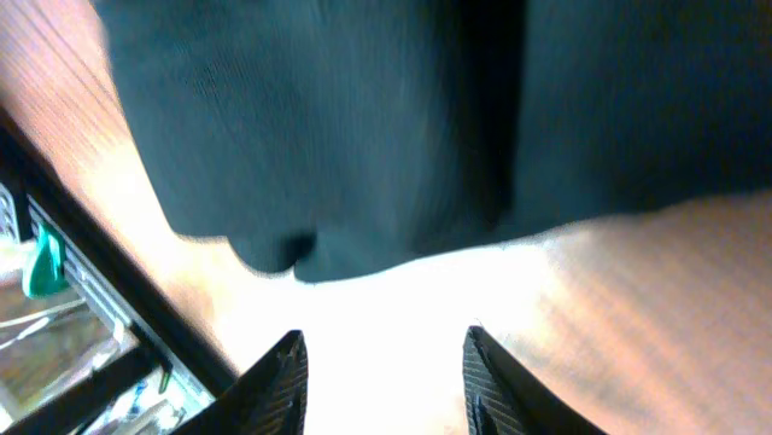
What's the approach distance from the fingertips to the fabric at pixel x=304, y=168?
Around 1.5 in
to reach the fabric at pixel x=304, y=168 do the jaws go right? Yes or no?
No
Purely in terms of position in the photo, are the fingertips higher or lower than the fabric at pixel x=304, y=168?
Lower
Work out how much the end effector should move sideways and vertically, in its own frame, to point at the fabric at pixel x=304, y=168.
Left by 0.9 in; up by 1.4 in
